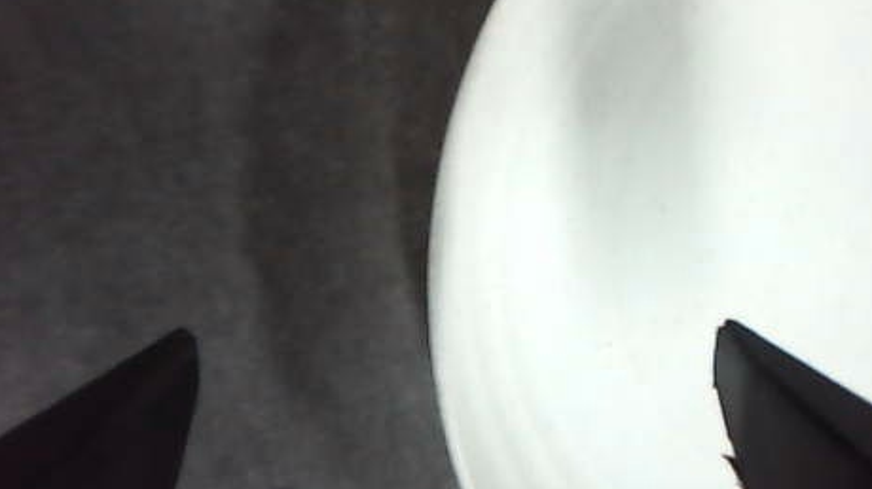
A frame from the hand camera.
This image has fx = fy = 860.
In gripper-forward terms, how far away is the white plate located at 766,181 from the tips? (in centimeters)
6 cm
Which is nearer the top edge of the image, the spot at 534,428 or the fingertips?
the fingertips
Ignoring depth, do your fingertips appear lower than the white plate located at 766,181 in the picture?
yes
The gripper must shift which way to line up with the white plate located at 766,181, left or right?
right
